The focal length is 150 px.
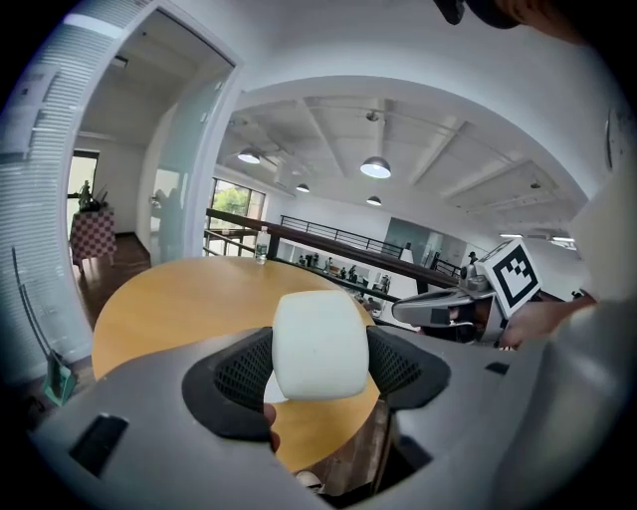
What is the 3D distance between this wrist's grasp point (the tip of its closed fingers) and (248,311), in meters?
0.432

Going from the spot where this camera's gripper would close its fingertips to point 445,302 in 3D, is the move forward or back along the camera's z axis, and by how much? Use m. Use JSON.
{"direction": "forward", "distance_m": 0.034}

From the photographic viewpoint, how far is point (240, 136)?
3.446m

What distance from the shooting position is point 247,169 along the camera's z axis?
431.3 cm

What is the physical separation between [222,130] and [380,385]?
1657 millimetres

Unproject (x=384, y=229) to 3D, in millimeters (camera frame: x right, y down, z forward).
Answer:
(2811, -1039, 5997)

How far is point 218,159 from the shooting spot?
3.253 meters

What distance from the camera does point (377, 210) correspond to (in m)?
5.931

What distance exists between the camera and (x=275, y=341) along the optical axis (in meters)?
0.074

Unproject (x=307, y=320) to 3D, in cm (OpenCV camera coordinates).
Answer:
(-0.6, 3.6, 7.7)

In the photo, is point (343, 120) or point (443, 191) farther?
point (443, 191)

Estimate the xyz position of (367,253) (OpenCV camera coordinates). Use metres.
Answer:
(0.285, -0.004, 0.838)

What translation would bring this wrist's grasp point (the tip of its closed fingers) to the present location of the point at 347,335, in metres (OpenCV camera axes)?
(0.007, -0.012, -0.039)

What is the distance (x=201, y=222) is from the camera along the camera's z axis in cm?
109.5

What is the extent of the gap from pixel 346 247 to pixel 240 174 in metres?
4.869

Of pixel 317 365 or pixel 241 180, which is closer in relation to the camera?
pixel 317 365

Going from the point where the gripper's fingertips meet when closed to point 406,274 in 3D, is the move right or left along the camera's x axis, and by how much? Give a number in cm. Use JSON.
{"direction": "right", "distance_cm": 49.3}

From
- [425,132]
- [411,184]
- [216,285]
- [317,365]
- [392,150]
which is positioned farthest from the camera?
[411,184]

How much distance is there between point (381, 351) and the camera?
69 millimetres

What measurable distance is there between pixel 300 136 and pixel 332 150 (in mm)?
1082

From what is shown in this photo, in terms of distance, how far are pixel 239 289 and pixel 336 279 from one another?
0.567 metres

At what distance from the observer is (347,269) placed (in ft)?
19.797

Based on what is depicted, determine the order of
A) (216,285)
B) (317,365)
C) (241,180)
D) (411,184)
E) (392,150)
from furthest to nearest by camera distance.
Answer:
(411,184) > (241,180) > (392,150) > (216,285) > (317,365)

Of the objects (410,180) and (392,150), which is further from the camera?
(410,180)

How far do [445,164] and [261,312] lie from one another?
5471 mm

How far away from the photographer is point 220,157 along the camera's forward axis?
3274mm

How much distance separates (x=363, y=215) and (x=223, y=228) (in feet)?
18.286
